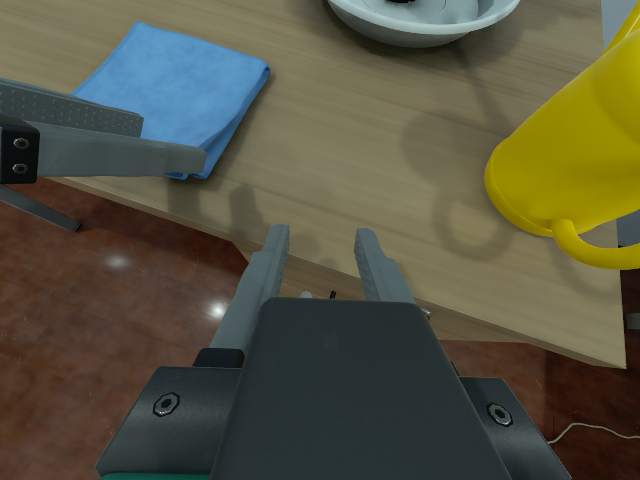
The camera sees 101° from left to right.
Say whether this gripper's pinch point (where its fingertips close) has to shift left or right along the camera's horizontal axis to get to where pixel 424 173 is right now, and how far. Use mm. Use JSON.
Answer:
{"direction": "right", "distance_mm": 95}

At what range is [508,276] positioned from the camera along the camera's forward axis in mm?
213

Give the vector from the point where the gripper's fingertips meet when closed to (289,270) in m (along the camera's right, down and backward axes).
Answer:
(-0.040, 0.040, -0.162)

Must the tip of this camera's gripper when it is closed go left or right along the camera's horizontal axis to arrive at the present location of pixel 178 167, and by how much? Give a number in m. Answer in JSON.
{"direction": "left", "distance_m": 0.093}

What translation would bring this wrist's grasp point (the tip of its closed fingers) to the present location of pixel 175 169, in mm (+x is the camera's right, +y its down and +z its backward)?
(-95, -44, 0)

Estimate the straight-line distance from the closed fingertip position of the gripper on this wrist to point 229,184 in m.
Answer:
0.11

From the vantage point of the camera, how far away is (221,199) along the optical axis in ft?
0.73

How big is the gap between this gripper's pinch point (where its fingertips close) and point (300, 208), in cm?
6.4

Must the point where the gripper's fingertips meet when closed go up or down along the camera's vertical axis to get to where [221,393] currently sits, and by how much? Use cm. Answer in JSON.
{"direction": "down", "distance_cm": 3.3}

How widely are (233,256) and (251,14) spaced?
0.78 metres

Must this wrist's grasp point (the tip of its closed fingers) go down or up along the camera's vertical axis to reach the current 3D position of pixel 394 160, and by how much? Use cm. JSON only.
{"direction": "up", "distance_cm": 7.3}

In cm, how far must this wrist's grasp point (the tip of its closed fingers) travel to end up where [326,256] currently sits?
4.5

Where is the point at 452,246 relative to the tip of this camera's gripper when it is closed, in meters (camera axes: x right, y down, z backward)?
(0.109, 0.007, -0.051)

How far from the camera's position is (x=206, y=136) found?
21.5 cm

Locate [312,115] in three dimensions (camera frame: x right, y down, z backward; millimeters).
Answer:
(-7, -123, -260)

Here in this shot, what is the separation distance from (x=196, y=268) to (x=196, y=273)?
19 millimetres

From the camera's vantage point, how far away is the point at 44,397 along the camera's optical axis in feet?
2.62

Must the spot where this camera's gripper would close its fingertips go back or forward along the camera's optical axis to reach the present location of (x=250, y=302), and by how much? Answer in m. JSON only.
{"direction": "back", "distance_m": 0.074}

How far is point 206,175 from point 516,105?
1.056 feet

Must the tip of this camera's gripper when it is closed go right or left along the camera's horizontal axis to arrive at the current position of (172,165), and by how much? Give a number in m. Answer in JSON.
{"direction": "left", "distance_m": 0.094}
